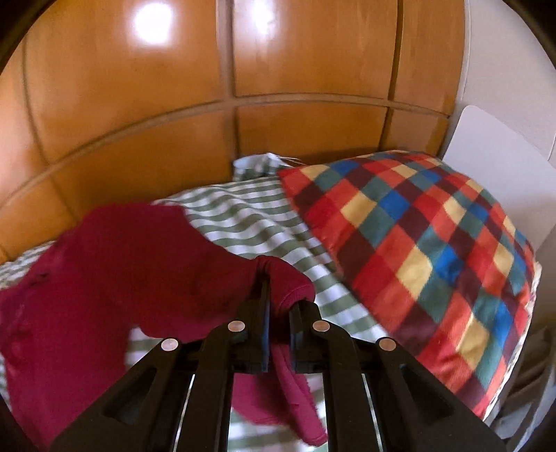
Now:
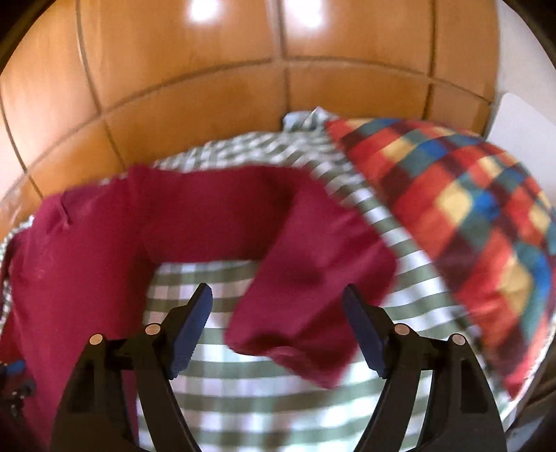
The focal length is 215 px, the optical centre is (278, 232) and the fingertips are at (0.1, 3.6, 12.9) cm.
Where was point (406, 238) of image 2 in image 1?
[363, 315]
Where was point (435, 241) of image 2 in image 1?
[394, 316]
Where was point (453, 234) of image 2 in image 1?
[413, 307]
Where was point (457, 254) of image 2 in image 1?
[415, 326]
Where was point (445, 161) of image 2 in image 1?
[407, 218]
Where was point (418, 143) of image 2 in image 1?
[379, 198]
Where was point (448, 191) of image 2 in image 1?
[410, 257]
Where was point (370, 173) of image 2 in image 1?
[328, 242]
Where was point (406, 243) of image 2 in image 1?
[363, 320]
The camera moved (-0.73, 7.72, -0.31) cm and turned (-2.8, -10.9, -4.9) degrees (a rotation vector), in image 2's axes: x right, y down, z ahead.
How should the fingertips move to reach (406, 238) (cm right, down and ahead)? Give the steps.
Match in image 1: (363, 315)
Lens distortion: too large to triangulate
Depth: about 18.0 cm
Right of the camera: about 12.2 cm
Down from the camera: about 0.6 cm
From the fingertips = (right, down, depth) - fingertips = (12.2, 0.6, 18.0) - (0.1, 3.6, 12.9) = (12.1, -3.0, 5.1) cm
Between the fingers? no
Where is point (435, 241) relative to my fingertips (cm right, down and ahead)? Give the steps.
Match in image 1: (394, 316)
Lens distortion: too large to triangulate
Depth: about 16.0 cm
Right of the camera: about 14.6 cm
Down from the camera: about 0.9 cm
From the fingertips = (right, down, depth) - fingertips = (14.6, 0.9, 16.0) - (0.1, 3.6, 12.9) = (14.5, -2.7, 3.1) cm
Between the fingers? no
